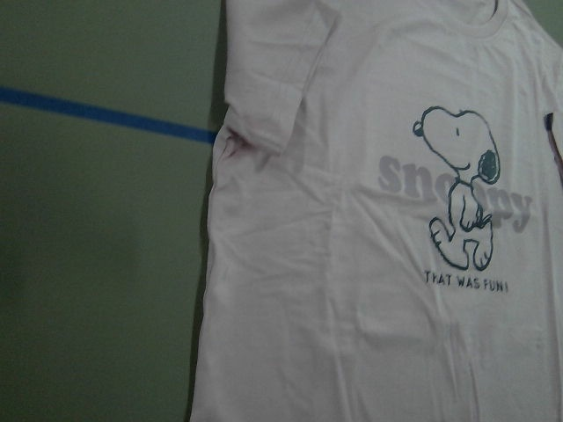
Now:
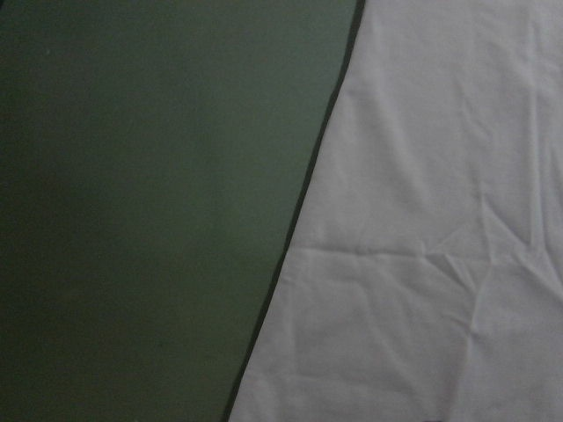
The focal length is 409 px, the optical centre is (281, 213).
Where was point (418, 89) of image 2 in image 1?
[252, 390]
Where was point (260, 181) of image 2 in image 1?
out of view
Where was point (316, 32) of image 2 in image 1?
[163, 380]
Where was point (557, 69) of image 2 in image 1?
[351, 327]
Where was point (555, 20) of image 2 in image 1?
[345, 289]
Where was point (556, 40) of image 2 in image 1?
[348, 304]
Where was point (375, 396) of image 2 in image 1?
out of view
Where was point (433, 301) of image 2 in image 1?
out of view
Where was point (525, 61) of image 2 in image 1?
[328, 330]
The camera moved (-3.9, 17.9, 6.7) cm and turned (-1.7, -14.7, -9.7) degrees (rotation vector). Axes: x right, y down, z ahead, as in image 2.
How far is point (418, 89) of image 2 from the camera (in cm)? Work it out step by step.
In image 1: (252, 390)
Lens distortion: small
Without the rotation = (252, 390) rotated by (1.7, 14.7, 9.7) degrees = (329, 378)
Parallax in y = 378 - 89 = 289 px
Pixels from centre = 378 - 213 = 165 px
Depth = (focal length × move down - pixels from centre × move ahead) / parallax = (409 × 17.9 - 165 × 6.7) / 289 = (7321.1 - 1105.5) / 289 = 6215.6 / 289 = 21.5 cm
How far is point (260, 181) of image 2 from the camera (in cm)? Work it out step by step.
In image 1: out of view, so can't triangulate
Depth by eye ≈ 19.3 cm
